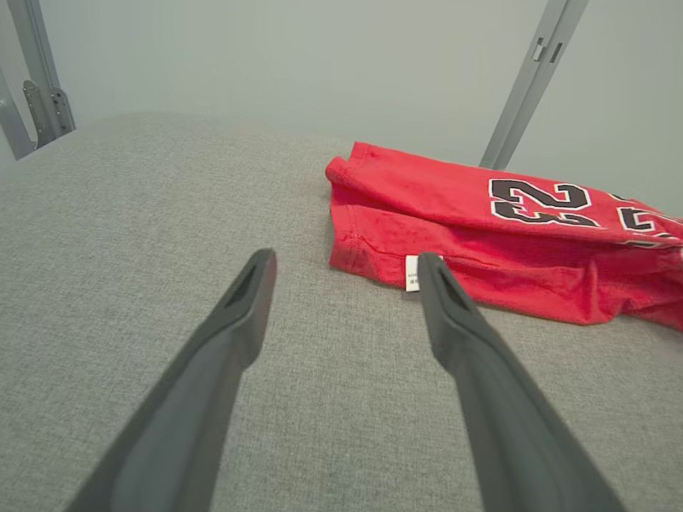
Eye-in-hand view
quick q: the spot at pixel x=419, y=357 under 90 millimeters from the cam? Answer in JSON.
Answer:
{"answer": false}
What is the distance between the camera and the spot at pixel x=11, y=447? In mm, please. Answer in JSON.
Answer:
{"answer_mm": 144}
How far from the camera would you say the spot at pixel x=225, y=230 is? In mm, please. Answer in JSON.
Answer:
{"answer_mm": 256}
